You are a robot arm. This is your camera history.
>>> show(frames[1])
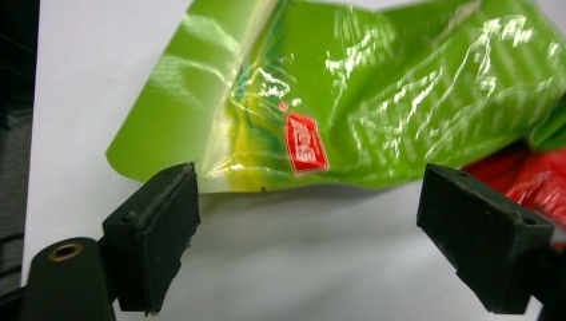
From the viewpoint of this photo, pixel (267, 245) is 13 cm away.
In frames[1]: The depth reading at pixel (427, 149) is 14 cm.
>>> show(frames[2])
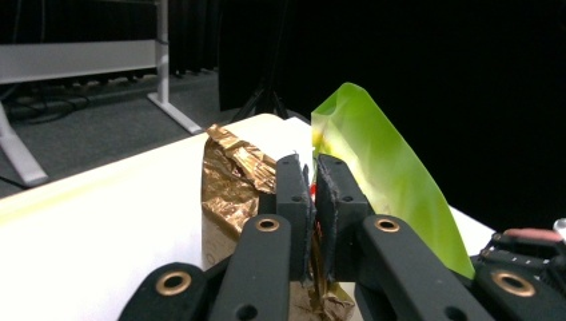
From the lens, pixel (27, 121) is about 139 cm away.
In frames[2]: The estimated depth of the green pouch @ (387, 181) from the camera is 14 cm.
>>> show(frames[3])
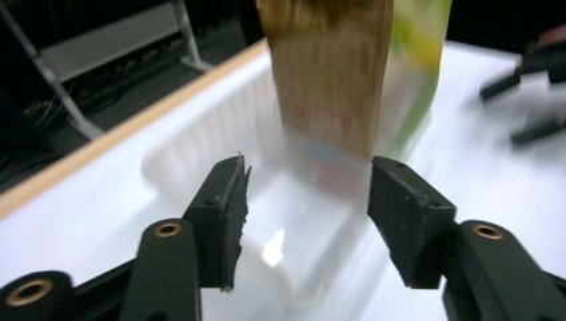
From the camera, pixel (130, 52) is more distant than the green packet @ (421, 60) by 171 cm.
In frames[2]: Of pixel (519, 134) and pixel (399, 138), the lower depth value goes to pixel (399, 138).
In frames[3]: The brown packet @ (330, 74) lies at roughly 17 cm from the camera.
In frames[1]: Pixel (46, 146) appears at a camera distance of 16 cm.
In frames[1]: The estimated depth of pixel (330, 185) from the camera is 15 cm.
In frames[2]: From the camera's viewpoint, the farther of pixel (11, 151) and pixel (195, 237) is pixel (11, 151).
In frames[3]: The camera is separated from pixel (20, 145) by 116 cm.
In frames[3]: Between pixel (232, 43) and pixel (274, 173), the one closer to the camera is pixel (274, 173).
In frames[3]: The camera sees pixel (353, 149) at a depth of 21 cm.
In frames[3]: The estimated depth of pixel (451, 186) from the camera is 28 cm.
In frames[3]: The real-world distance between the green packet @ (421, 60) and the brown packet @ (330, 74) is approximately 5 cm.
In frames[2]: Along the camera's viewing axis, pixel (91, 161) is 128 cm out.
